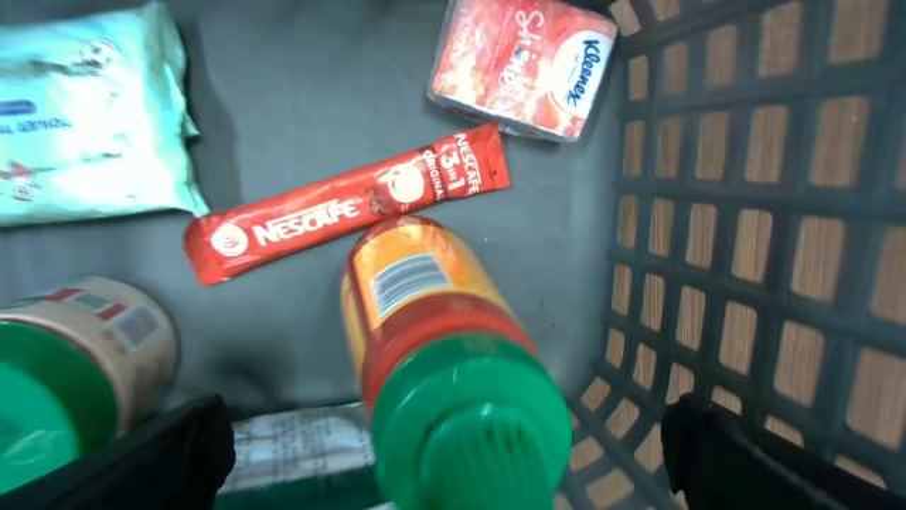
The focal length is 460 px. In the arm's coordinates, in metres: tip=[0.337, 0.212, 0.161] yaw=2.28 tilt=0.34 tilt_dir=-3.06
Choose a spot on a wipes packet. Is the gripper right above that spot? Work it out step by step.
Wipes packet: pixel (95, 122)
Spot straight below the gripper: (445, 406)
Offset right in the picture ~ -0.116 m
Offset up in the picture ~ 0.068 m
Picture right, in the arm's axes = (cos(yaw), sin(yaw)) = (cos(2.28), sin(2.28)) = (-0.651, 0.759)
Picture up, in the arm's axes = (-sin(yaw), cos(yaw)) = (-0.759, -0.651)
Move = offset right * picture right + offset up * picture up = -0.116 * (-0.651, 0.759) + 0.068 * (-0.759, -0.651) = (0.024, -0.132) m
Goal = tip + move = (0.337, 0.212) + (0.024, -0.132) = (0.361, 0.080) m
Distance to move = sqrt(0.024**2 + (-0.132)**2) = 0.134 m
Lined up (within 0.02 m)? 0.134 >= 0.02, so no
